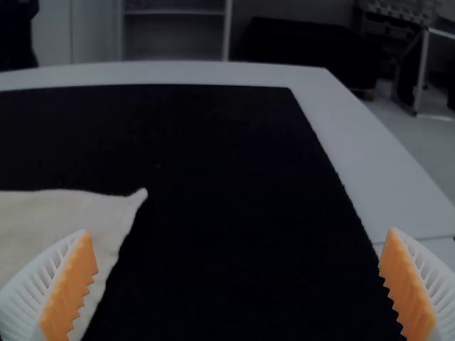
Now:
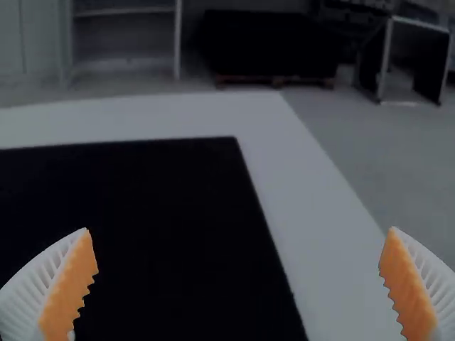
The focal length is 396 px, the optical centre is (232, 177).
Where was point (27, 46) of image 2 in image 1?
[76, 38]
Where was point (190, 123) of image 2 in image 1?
[249, 77]
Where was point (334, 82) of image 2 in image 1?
[373, 94]
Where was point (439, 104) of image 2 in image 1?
out of view
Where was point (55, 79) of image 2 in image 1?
hidden
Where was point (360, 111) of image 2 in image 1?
[397, 119]
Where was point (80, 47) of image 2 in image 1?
[129, 45]
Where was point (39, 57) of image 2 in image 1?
[88, 50]
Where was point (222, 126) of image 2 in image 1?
[277, 81]
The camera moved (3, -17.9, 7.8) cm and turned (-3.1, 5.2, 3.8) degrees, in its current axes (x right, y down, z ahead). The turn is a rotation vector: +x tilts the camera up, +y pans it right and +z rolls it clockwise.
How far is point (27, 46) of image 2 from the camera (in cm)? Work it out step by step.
In image 1: (76, 38)
Lens distortion: too large to triangulate
Estimated depth ≈ 295.3 cm
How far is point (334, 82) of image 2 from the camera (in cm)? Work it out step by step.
In image 1: (373, 94)
Lens distortion: too large to triangulate
Estimated depth ≈ 311.5 cm
